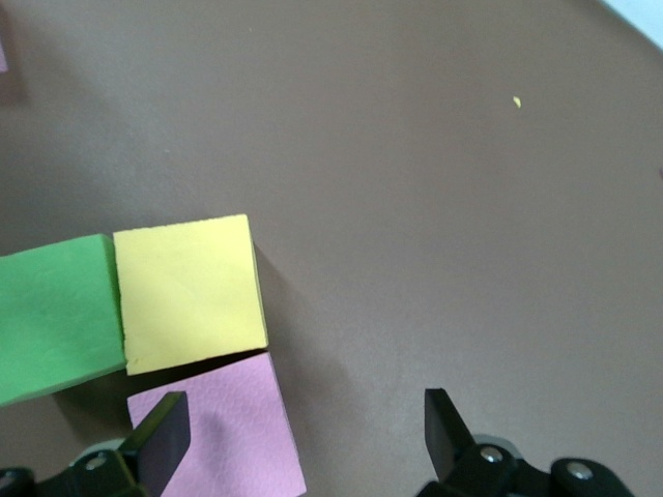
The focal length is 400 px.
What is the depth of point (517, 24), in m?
0.312
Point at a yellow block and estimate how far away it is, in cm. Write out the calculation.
Position in the image: (190, 289)
Endpoints: (121, 303), (258, 284)
Apparent span = sqrt((258 - 121)**2 + (303 - 284)**2) = 138 px
Physical span ~ 6.0 cm
Depth = focal length * physical span / apparent span = 400 * 6.0 / 138 = 17.4 cm
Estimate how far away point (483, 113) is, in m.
0.289
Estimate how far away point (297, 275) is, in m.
0.245
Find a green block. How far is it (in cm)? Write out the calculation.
Position in the image: (60, 325)
Endpoints: (50, 245), (63, 388)
Apparent span = sqrt((63 - 50)**2 + (388 - 245)**2) = 144 px
Physical span ~ 6.2 cm
Depth = focal length * physical span / apparent span = 400 * 6.2 / 144 = 17.2 cm
